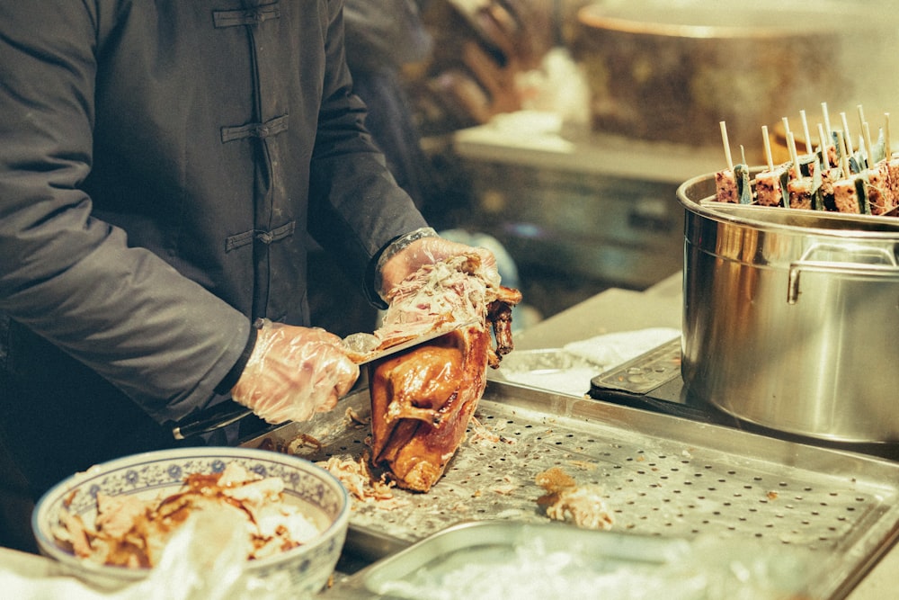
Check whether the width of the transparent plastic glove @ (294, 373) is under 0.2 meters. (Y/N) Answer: Y
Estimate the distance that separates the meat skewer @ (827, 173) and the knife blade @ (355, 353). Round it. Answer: 0.5 meters
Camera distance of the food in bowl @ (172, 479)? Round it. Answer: 1.2 meters, roughly.
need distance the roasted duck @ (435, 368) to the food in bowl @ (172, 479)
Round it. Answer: The distance is about 0.3 meters.
